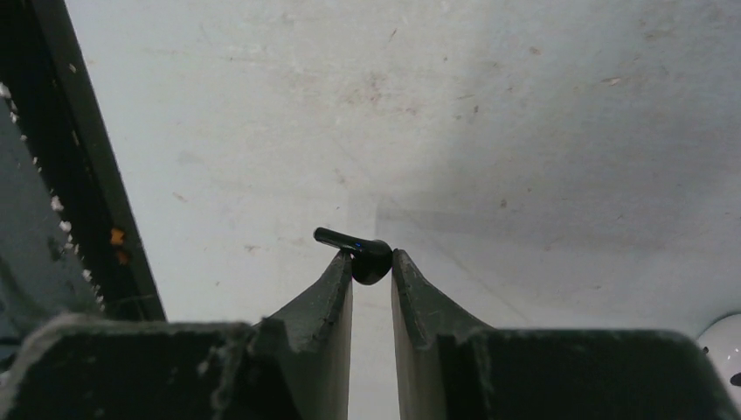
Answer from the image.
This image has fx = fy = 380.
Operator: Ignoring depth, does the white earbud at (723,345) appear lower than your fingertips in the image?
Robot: Yes
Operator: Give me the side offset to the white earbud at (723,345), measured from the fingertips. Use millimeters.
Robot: Right by 164 millimeters
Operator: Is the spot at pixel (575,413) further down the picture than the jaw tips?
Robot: Yes
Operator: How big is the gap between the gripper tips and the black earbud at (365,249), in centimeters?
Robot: Around 1.1 centimeters
